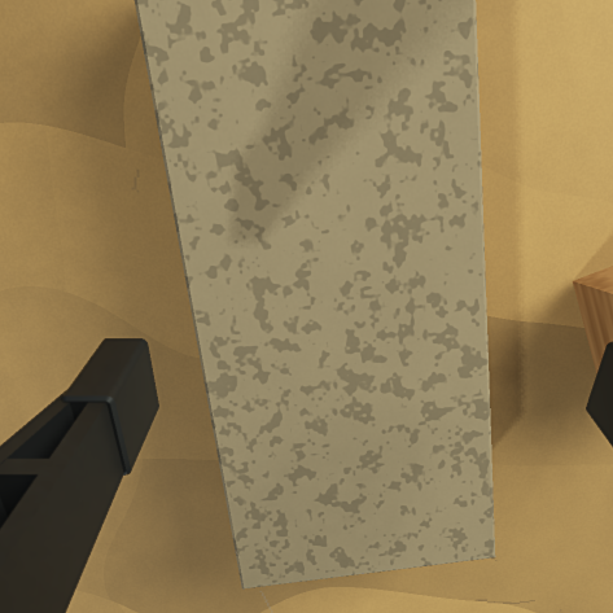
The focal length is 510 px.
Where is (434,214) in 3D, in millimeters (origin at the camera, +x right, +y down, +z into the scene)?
(29, -21, 115)

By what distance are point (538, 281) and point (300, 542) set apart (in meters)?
0.103

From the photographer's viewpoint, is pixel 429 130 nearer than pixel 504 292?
Yes

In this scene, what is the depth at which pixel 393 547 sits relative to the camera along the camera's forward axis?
0.133m

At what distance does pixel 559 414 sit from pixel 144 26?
6.23 inches

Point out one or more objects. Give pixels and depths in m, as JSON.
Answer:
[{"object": "box", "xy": [331, 252], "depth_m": 0.117}]

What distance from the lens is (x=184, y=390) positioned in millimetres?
161

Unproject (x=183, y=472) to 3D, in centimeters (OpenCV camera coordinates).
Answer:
(-4.0, 5.4, 16.7)

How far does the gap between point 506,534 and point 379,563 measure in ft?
0.210

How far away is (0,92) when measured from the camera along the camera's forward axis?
14.3 cm

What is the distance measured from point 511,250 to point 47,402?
0.150 meters

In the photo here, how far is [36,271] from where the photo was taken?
153 millimetres

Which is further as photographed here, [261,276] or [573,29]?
[573,29]

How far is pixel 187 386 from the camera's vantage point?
161 millimetres

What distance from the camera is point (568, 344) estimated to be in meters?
0.158

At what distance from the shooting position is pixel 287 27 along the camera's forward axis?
10.7 cm

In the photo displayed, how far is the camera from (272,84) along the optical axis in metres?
0.109

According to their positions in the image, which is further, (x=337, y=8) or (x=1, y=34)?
(x=1, y=34)
